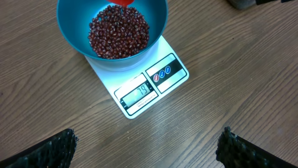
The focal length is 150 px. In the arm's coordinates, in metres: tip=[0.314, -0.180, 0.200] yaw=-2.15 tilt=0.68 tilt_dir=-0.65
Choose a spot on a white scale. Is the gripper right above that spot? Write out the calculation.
White scale: at (173, 77)
Where the gripper would land: (142, 125)
Offset right in the picture ~ 0.059 m
Offset up in the picture ~ 0.094 m
Picture right, in the arm's axes = (cos(yaw), sin(yaw)) = (cos(-2.15), sin(-2.15)) = (-0.547, -0.837)
Picture up, in the arm's axes = (-sin(yaw), cos(yaw)) = (0.837, -0.547)
Move = offset right * picture right + offset up * picture up = 0.059 * (-0.547, -0.837) + 0.094 * (0.837, -0.547) = (0.046, -0.101) m
Target = tip + move = (0.314, -0.180) + (0.046, -0.101) = (0.360, -0.281) m
Distance to move = sqrt(0.046**2 + (-0.101)**2) = 0.111 m
Lined up (within 0.02 m)? 0.111 >= 0.02, so no
